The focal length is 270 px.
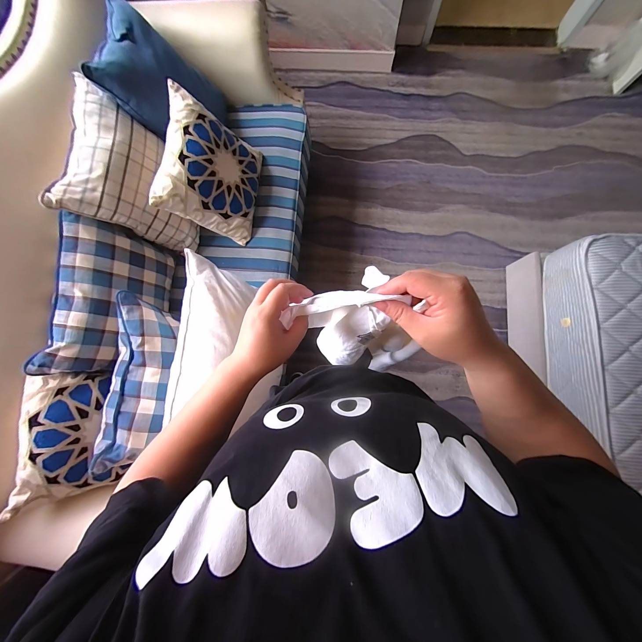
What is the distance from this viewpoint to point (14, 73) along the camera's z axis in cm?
78.7

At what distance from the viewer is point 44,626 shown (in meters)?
0.15

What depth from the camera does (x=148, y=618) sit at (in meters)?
0.15

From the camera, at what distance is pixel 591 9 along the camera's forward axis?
1434 mm

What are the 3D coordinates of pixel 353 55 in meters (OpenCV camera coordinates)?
(0.190, -1.560, 1.581)

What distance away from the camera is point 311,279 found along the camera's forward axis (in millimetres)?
1528

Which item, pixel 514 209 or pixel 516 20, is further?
pixel 516 20

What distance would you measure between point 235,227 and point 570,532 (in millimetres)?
1131

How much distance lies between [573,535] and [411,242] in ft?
4.95

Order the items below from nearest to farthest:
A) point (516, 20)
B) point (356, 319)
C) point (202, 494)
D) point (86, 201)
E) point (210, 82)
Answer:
1. point (202, 494)
2. point (356, 319)
3. point (86, 201)
4. point (210, 82)
5. point (516, 20)

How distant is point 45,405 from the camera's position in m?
0.75

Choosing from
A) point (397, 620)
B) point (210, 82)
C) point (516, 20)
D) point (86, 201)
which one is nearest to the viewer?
point (397, 620)

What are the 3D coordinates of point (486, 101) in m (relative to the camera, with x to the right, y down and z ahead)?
(1.014, -1.345, 1.651)

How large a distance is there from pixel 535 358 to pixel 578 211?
0.98 m

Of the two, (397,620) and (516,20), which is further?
(516,20)

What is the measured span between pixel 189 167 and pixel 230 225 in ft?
0.73

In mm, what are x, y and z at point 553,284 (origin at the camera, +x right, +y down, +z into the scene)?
(1001, -156, 1161)

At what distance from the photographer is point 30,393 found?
2.458 feet

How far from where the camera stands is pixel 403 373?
1.46 m

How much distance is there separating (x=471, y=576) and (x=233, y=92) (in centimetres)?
157.6

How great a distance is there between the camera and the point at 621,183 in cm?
151.1

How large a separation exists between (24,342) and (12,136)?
1.942 feet

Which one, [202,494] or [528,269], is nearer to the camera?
[202,494]
